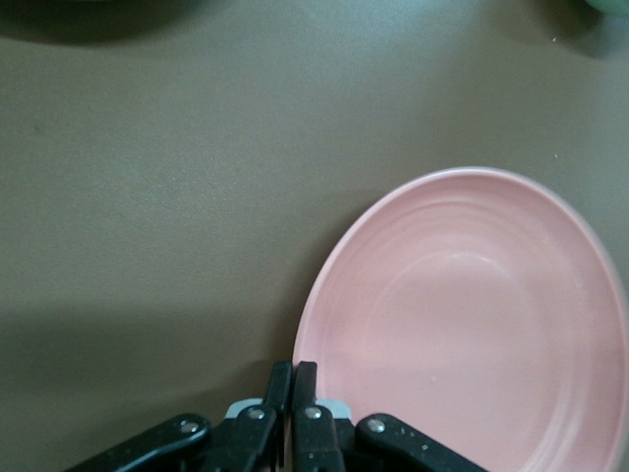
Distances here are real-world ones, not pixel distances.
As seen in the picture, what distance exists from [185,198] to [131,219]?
0.077 feet

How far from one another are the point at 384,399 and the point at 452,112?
0.543ft

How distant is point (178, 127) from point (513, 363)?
21.2 centimetres

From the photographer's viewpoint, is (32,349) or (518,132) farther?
(518,132)

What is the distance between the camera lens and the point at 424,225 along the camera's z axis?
7.42 inches

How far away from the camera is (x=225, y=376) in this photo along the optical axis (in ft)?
0.55

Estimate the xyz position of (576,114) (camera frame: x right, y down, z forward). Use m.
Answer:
(0.184, -0.089, 0.269)

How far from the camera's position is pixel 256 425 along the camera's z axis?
0.367 feet

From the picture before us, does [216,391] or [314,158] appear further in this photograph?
[314,158]

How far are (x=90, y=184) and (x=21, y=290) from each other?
47 mm

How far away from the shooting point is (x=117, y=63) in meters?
0.16

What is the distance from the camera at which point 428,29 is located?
0.22 metres

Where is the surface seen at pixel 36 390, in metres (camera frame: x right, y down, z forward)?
(-0.105, 0.056, 0.141)

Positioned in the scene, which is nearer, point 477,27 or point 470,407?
point 470,407

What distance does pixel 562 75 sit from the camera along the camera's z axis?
26.5 centimetres

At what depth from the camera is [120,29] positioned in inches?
6.19

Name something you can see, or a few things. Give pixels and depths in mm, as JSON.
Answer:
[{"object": "pink plate", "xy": [473, 316], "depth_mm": 205}]

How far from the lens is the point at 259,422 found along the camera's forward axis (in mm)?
113
